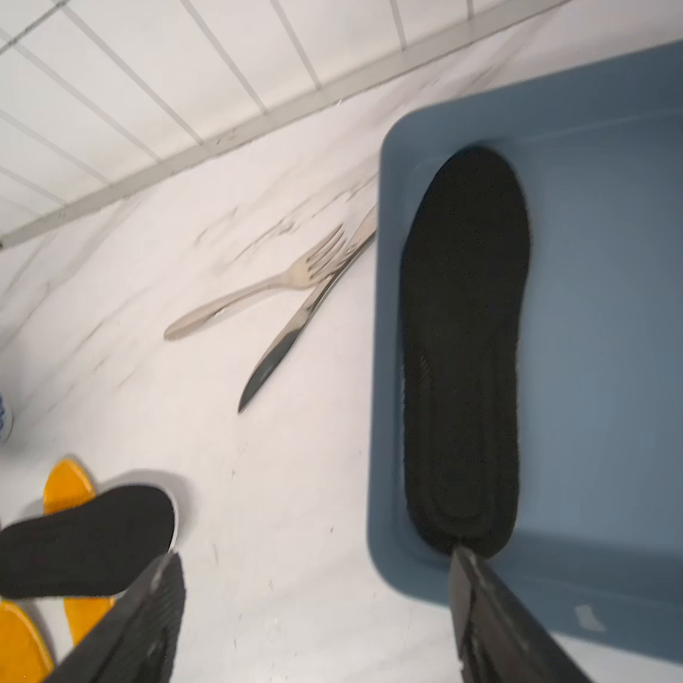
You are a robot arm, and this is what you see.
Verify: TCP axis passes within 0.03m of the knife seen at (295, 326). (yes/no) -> No.
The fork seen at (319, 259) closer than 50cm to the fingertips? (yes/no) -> Yes.
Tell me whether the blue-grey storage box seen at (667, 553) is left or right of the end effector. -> right
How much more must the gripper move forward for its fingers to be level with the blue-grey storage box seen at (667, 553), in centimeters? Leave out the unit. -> 7.6
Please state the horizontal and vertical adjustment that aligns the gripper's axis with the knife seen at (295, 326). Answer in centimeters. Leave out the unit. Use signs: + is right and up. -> [-2.0, -3.6]
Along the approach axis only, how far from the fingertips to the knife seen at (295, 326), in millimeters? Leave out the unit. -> 225
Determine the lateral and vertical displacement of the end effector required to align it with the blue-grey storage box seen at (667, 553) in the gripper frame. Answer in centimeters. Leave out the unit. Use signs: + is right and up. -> [17.5, -8.7]
